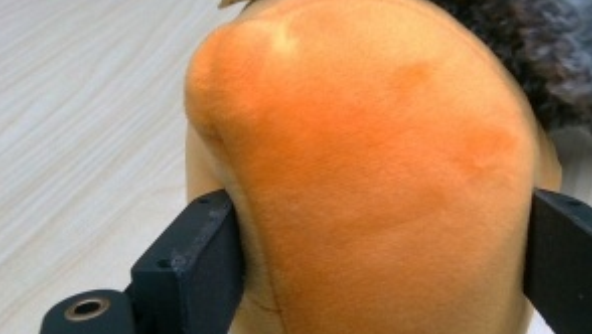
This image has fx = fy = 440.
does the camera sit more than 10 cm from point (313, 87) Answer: Nope.
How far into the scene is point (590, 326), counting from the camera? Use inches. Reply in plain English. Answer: In camera coordinates, point (590, 326) has a depth of 2.7 in.
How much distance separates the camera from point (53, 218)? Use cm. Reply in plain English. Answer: Seen from the camera, point (53, 218) lies at a depth of 22.3 cm.
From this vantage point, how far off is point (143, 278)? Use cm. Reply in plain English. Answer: Point (143, 278) has a depth from the camera of 6.6 cm.
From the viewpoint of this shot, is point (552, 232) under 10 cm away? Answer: Yep.
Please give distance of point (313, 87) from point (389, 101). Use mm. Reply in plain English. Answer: As the crow flies, point (313, 87) to point (389, 101) is 14 mm.
